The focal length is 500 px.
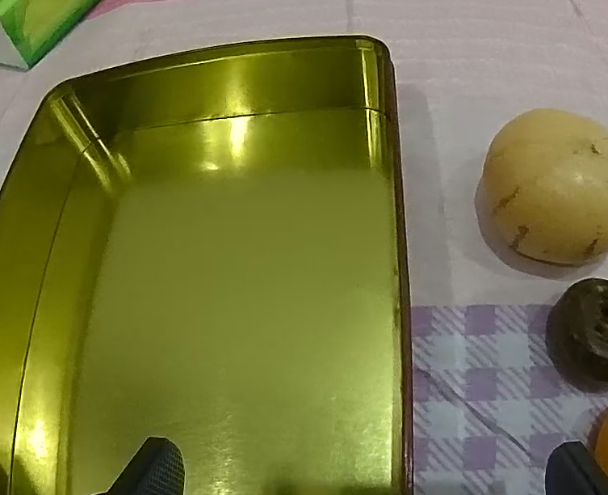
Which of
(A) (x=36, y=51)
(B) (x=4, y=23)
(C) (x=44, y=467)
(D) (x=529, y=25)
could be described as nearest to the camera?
(C) (x=44, y=467)

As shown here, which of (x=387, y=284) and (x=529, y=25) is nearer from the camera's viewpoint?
(x=387, y=284)

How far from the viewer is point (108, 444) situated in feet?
0.610

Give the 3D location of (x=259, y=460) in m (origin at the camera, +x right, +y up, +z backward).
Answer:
(-0.018, -0.079, -0.174)

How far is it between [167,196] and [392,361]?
136 mm

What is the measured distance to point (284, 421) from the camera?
0.180 metres

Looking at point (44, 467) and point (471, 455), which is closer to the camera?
point (471, 455)

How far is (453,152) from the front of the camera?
0.751 ft

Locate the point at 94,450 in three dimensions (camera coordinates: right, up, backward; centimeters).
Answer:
(-9.1, -8.2, -18.6)

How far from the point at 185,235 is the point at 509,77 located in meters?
0.192

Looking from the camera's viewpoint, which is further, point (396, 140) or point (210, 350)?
point (210, 350)

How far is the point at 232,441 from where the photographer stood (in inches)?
7.07

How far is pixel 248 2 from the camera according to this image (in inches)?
12.53

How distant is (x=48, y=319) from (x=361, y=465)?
16.2 cm

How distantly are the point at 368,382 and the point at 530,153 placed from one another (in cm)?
10.7

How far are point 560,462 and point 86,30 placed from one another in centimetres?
40.8

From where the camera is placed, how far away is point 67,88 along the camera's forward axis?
23.1cm

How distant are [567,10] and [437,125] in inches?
6.07

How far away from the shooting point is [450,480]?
0.522 ft

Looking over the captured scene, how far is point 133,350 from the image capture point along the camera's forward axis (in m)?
0.204

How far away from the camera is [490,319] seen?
0.608ft

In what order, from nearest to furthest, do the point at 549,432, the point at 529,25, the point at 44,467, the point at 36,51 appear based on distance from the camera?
the point at 549,432, the point at 44,467, the point at 529,25, the point at 36,51

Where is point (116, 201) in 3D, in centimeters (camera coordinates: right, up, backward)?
(-9.8, 2.5, -24.6)
